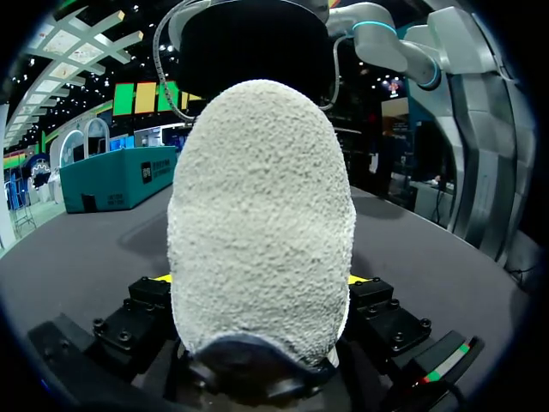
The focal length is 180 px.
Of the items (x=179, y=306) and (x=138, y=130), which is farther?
(x=138, y=130)

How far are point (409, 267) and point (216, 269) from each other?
20.6cm

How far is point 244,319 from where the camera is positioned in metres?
0.046

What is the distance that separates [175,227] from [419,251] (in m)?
0.267

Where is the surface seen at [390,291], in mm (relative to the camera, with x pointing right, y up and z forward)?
(59, -41, 64)

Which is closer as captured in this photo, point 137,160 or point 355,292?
point 355,292

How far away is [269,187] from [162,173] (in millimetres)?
580

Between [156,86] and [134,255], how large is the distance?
5568 mm

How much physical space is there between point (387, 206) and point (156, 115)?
5.344m

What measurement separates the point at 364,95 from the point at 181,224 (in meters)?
3.484

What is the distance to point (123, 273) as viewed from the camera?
140 mm

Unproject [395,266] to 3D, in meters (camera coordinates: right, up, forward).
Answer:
(0.140, -0.068, 0.154)

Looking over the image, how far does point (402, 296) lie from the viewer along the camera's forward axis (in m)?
0.112

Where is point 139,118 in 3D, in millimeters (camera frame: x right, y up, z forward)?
(-3552, 2380, 3697)

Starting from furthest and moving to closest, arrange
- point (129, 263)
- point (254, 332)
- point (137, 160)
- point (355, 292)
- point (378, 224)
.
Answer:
point (137, 160) > point (378, 224) > point (129, 263) > point (355, 292) > point (254, 332)

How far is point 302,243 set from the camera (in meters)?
0.052

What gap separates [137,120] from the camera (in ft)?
12.121

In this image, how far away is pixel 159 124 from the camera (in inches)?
154.17

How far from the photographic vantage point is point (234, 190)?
5.3 centimetres

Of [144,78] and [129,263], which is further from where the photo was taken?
[144,78]

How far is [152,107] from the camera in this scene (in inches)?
146.00

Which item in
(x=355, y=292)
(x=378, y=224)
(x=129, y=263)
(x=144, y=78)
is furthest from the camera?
(x=144, y=78)

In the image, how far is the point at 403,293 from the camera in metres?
0.114
